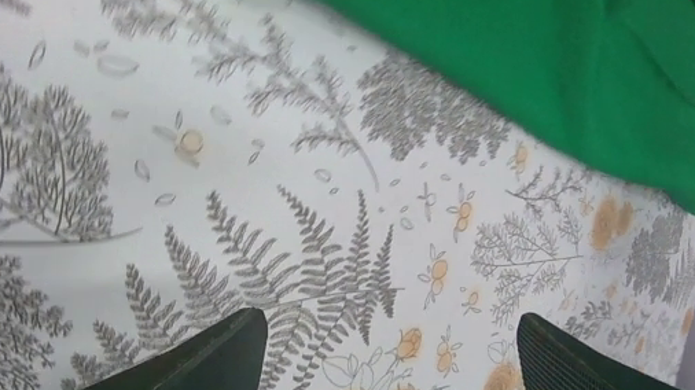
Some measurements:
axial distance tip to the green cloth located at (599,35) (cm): 22.9
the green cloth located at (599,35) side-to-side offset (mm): right by 125
